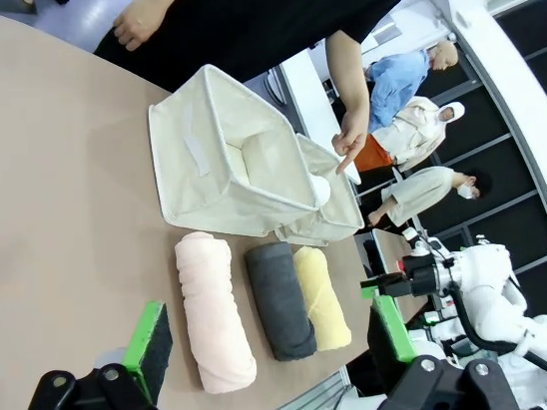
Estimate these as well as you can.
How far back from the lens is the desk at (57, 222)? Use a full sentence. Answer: The z-distance from the camera to the desk at (57, 222) is 13.9in.
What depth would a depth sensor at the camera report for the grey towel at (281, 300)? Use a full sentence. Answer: In this image, the depth of the grey towel at (281, 300) is roughly 22.9in.
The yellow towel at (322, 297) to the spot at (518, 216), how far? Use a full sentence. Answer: A straight line from the yellow towel at (322, 297) to the spot at (518, 216) would be 151.9in long.
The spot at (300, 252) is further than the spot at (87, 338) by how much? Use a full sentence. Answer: The additional distance from the camera to the spot at (300, 252), beyond the spot at (87, 338), is 16.6in.
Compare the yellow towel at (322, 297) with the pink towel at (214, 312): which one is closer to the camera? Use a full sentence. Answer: Of the yellow towel at (322, 297) and the pink towel at (214, 312), the one in front from the camera's view is the pink towel.
